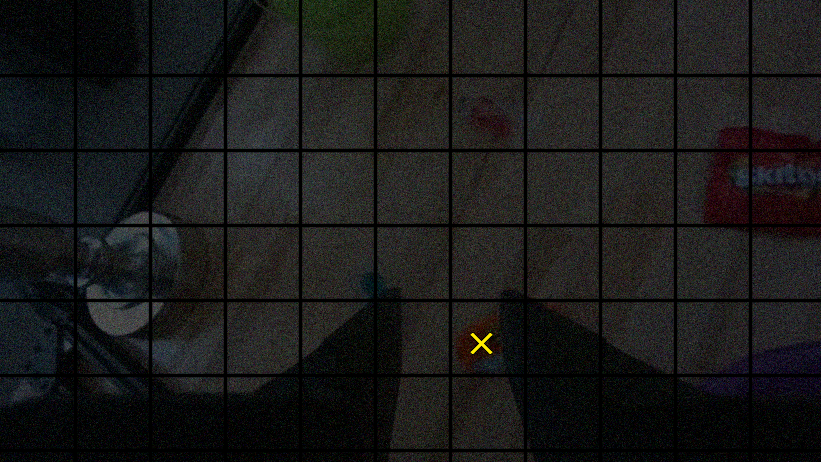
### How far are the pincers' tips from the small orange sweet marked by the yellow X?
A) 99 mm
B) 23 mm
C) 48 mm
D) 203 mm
D)

